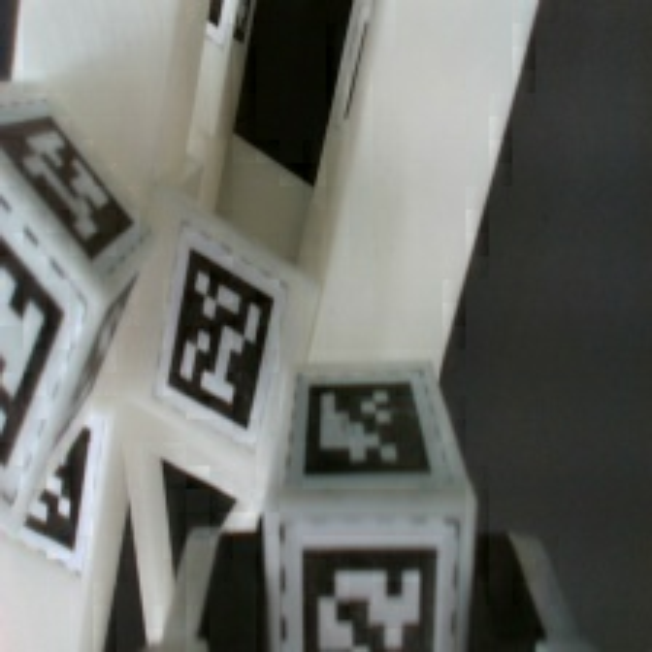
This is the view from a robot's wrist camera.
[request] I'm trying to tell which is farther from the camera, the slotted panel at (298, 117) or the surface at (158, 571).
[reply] The slotted panel at (298, 117)
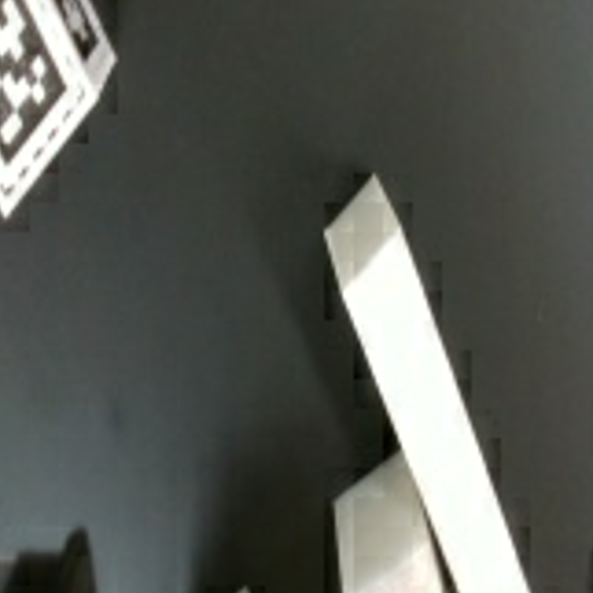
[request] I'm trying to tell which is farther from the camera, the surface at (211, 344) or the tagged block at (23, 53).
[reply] The surface at (211, 344)
